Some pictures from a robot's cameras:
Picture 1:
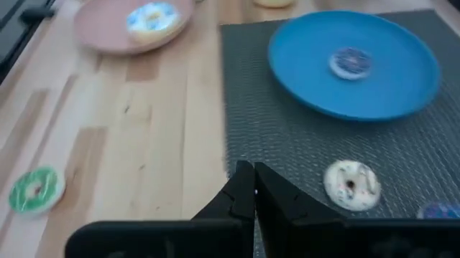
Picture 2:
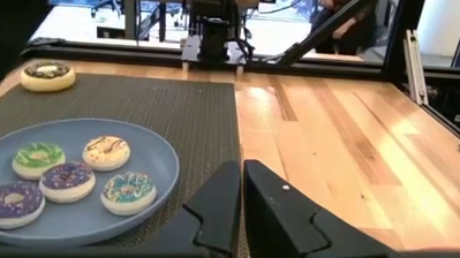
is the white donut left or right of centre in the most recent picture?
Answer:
left
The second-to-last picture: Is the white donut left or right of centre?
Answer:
right
